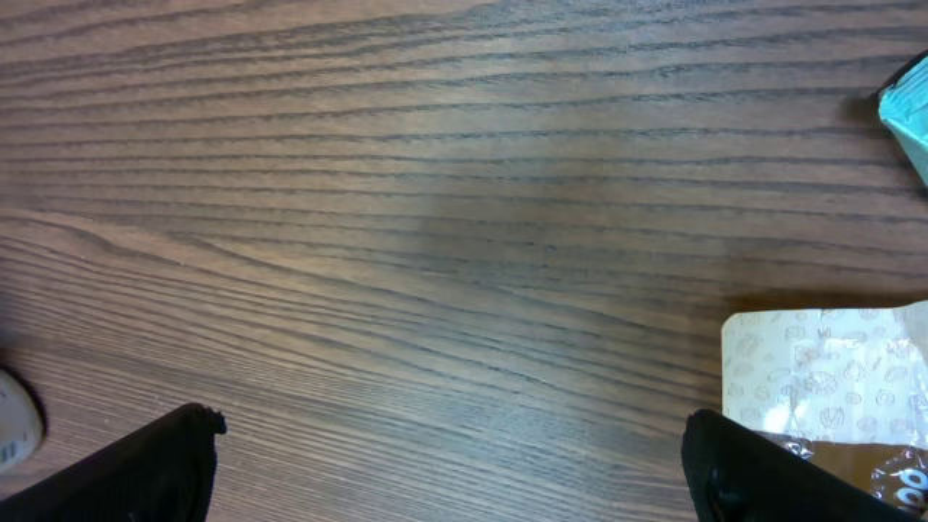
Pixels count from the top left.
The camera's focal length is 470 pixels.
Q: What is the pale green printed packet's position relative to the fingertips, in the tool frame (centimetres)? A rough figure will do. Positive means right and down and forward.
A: (+13, -6, +7)
